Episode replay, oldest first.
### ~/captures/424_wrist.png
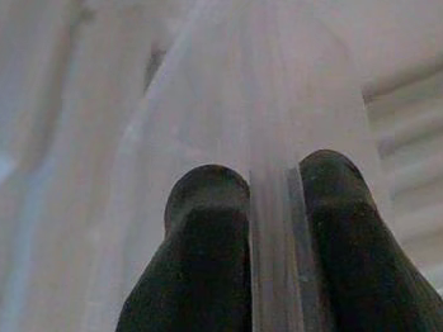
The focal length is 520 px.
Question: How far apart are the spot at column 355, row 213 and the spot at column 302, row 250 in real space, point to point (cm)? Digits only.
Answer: 0.9

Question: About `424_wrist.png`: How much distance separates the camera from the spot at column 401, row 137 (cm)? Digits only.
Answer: 31.4

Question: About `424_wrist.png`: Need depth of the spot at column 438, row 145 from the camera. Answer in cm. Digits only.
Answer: 29.9

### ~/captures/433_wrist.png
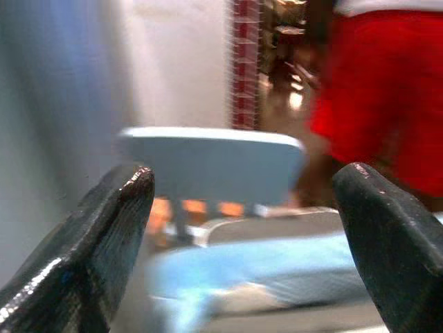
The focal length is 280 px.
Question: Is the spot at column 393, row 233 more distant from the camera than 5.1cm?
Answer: yep

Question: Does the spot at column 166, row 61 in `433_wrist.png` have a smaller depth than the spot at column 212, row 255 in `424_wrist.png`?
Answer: nope

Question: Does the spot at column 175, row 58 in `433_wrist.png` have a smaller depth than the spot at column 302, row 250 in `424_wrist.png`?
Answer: nope

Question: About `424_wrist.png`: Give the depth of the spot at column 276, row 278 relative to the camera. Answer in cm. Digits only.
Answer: 7.1

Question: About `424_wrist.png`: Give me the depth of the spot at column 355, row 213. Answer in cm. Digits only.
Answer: 7.4

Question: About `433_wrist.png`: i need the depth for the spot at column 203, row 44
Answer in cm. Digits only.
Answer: 82.3

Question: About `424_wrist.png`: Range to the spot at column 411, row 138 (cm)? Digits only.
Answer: 31.0

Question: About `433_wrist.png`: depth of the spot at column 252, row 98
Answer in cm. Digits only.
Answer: 87.5

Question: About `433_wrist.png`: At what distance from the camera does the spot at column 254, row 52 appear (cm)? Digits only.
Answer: 81.3

